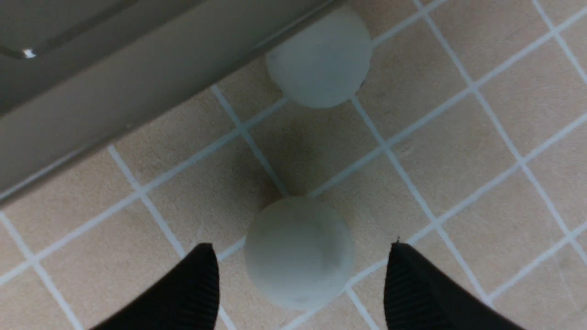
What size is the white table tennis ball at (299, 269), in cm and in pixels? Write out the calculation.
Actual span ≈ 3.8 cm
Edges: (299, 197), (299, 309)
Apparent span = 309 - 197 = 112 px
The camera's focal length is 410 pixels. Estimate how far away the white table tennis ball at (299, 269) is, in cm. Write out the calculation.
Depth = focal length * actual span / apparent span = 410 * 3.8 / 112 = 13.9 cm
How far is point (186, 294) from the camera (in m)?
0.087
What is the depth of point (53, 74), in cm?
16.4
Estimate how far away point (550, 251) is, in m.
0.184
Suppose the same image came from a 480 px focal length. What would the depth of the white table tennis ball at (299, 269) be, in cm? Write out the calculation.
Depth = focal length * actual span / apparent span = 480 * 3.8 / 112 = 16.3 cm
